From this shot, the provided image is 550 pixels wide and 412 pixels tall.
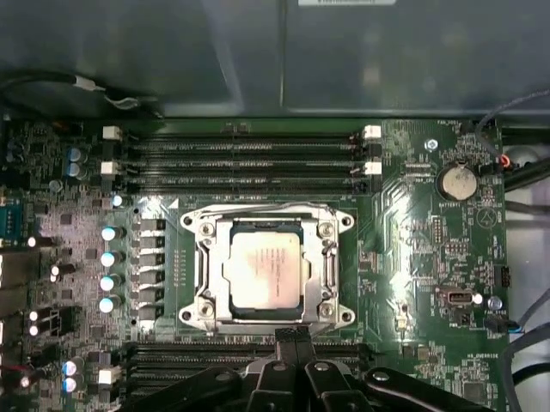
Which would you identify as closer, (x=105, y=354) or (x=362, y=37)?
(x=362, y=37)

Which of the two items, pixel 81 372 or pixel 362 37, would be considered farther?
pixel 81 372

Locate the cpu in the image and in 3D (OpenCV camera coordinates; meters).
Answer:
[265, 268], at (-0.005, 0.033, 0.194)

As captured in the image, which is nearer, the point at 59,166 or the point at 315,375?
the point at 315,375

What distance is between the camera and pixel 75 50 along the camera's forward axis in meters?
0.137

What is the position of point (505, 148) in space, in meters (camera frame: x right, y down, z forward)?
(0.150, -0.039, 0.218)

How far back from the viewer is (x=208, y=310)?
19.5 centimetres

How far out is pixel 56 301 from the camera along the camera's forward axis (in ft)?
0.662

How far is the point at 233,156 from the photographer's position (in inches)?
8.02

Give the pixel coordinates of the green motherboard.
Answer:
(412, 239)

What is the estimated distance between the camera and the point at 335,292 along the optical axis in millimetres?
195

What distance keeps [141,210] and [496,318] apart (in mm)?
218

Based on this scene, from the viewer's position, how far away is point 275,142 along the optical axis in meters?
0.204

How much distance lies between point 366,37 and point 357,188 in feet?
0.291

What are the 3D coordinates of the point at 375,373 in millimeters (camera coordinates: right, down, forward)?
(33, 53, 108)

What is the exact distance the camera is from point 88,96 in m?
0.179

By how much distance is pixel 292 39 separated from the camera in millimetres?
127

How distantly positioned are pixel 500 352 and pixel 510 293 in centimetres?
3.7

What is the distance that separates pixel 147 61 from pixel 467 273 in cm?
20.5
